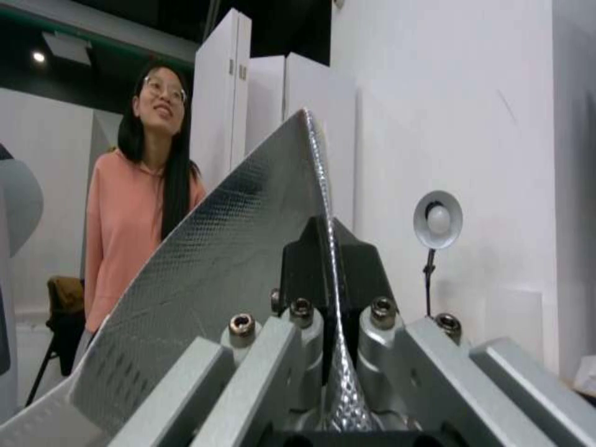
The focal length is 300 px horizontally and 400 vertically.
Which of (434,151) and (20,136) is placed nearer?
(434,151)

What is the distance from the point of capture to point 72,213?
289.3 centimetres

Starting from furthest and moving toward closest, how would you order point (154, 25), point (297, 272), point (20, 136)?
point (154, 25) → point (20, 136) → point (297, 272)

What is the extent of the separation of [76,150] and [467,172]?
3.41 m

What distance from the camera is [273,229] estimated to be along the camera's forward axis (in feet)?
0.57

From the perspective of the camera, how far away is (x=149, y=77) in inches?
36.87

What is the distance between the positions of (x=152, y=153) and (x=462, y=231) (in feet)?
3.42

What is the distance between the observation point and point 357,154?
5.165ft

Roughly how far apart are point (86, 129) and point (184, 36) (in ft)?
5.22

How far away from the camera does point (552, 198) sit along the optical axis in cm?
79.5

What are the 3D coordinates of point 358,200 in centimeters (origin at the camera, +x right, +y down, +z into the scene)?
(29.6, -9.5, 155.2)

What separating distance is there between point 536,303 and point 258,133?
109.2 centimetres

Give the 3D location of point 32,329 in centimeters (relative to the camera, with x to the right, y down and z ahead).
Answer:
(-204.4, 59.5, 226.7)

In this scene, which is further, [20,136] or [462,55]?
[20,136]

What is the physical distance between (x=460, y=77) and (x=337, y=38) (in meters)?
0.96

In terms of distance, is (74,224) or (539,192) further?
(74,224)

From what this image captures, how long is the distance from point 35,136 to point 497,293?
12.203ft

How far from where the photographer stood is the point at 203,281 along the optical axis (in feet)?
0.58

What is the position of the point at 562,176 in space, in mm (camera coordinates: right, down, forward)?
(706, -98, 808)

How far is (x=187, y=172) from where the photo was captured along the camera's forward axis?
3.261 feet

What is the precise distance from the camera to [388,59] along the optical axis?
1402 millimetres

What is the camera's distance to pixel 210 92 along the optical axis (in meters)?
1.28

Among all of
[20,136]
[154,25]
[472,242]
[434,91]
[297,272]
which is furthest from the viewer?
[154,25]
